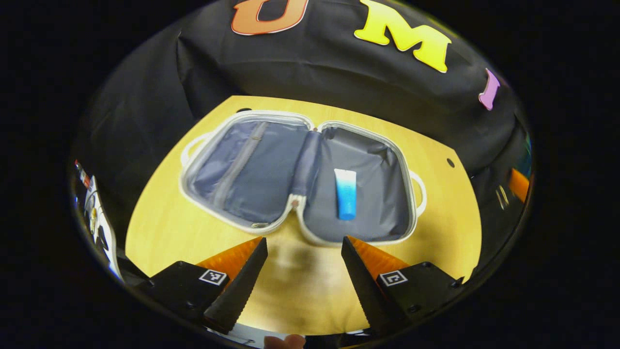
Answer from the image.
- Tell me: pixel <343, 164> or pixel <198, 82>, which is nearer the camera?
- pixel <343, 164>
- Tell me the distance from the viewpoint to pixel <291, 253>.
- approximately 22 cm
- which of pixel <289, 284> and pixel <230, 234> does the camera see from farther away
- pixel <230, 234>
